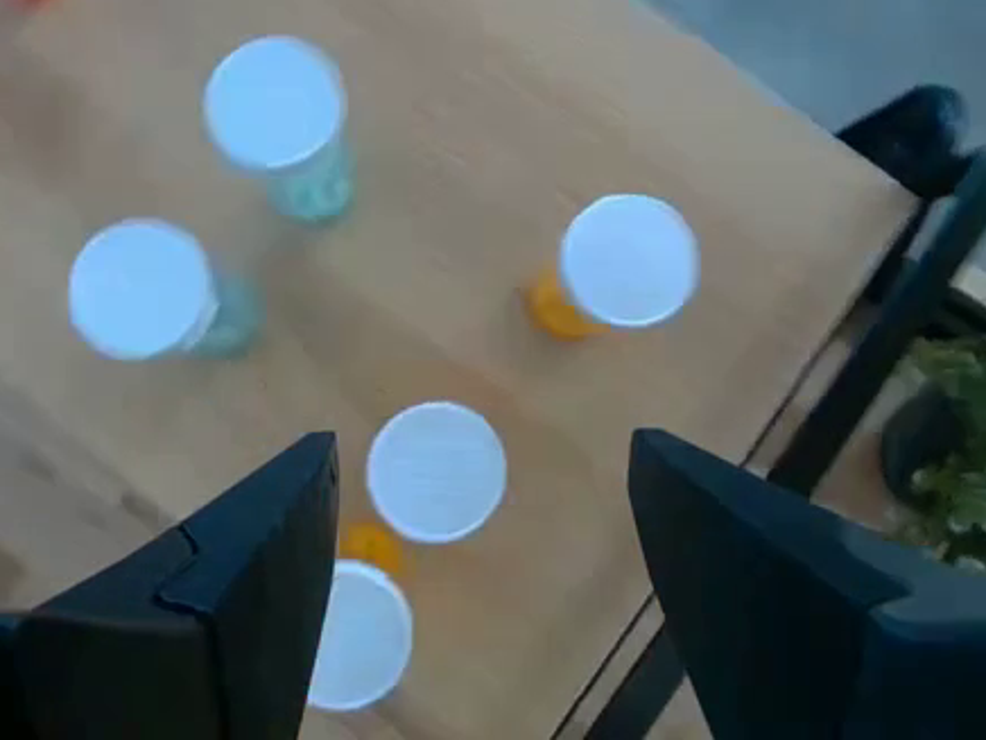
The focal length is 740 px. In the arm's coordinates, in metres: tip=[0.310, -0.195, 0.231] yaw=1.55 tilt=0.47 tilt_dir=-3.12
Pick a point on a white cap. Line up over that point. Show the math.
White cap: at (435, 460)
Where the gripper would land: (484, 450)
Offset right in the image ≈ -0.009 m
Offset up in the image ≈ -0.002 m
Image right, in the arm's axes = (cos(yaw), sin(yaw)) = (cos(1.55), sin(1.55)) = (0.021, 1.000)
Image up, in the arm's axes = (-sin(yaw), cos(yaw)) = (-1.000, 0.021)
Move = offset right × image right + offset up × image up = -0.009 × (0.021, 1.000) + (-0.002) × (-1.000, 0.021) = (0.002, -0.009) m
Target = tip + move = (0.310, -0.195) + (0.002, -0.009) = (0.312, -0.204) m
Length of the move = √(0.002² + (-0.009)²) = 0.009 m
Already lined up (within 0.02 m)? 0.009 < 0.02, so yes
